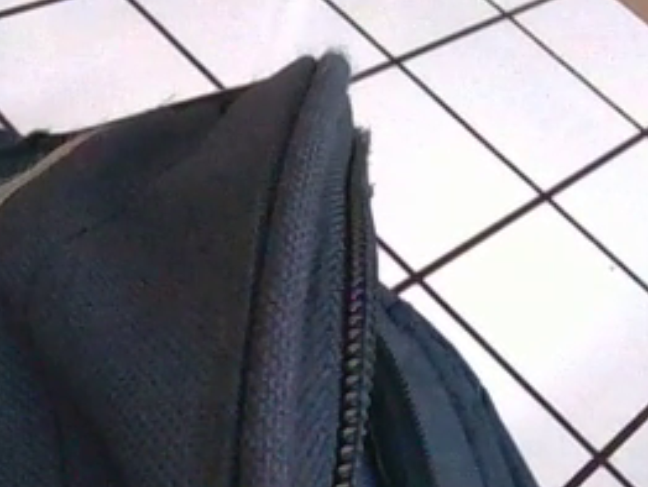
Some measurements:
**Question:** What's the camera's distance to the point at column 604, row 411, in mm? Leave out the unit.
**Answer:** 396

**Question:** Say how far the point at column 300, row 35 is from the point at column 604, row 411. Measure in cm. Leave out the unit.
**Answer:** 22.8

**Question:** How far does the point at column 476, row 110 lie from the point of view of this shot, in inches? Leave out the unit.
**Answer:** 19.8

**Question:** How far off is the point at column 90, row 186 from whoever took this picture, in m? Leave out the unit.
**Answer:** 0.134

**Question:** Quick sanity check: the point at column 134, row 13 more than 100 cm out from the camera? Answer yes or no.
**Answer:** no

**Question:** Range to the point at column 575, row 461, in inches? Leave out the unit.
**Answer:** 14.7

